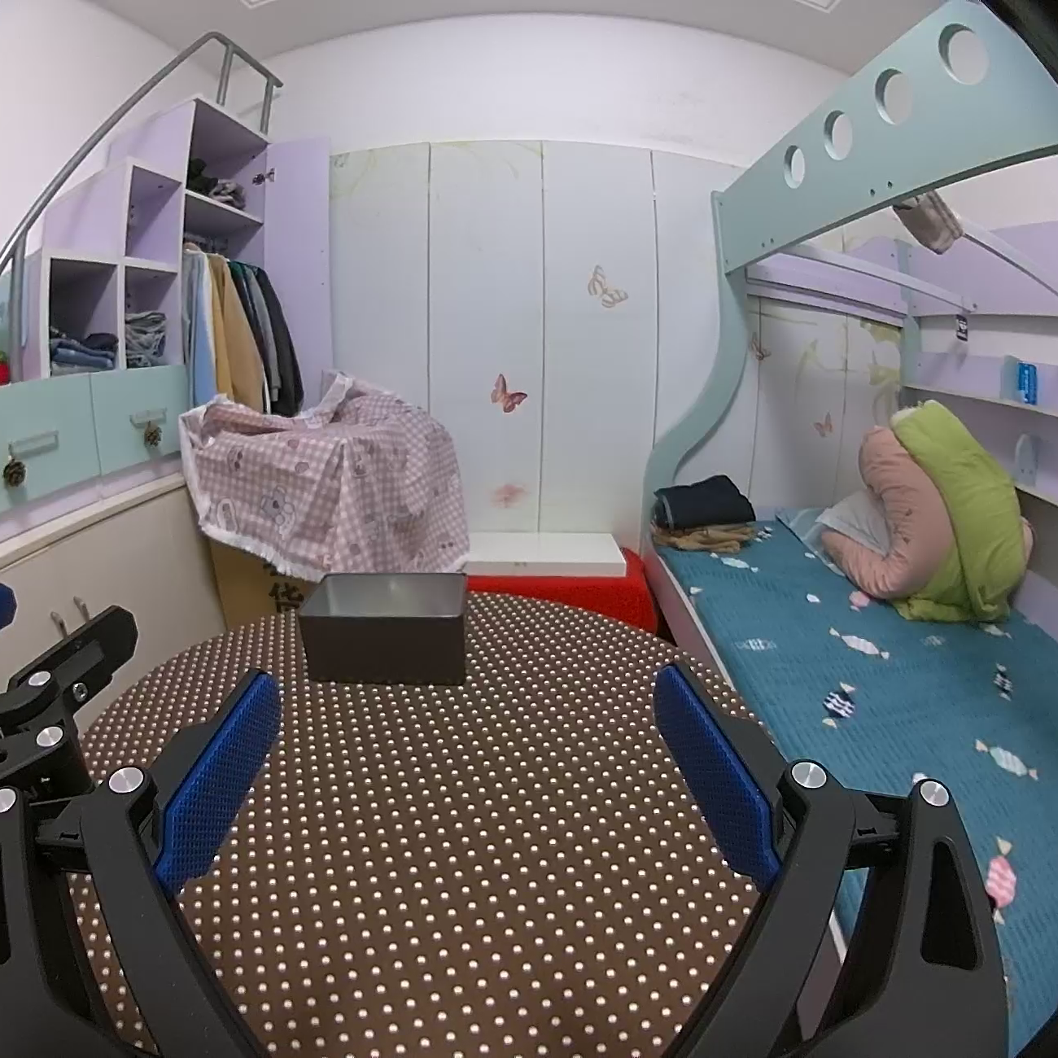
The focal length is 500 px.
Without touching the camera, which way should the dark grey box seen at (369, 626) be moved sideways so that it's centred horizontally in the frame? Right
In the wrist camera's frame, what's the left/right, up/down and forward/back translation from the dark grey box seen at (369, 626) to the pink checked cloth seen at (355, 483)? Left: 15.5 cm, up: 20.0 cm, forward: 67.0 cm
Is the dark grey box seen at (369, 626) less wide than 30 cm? Yes
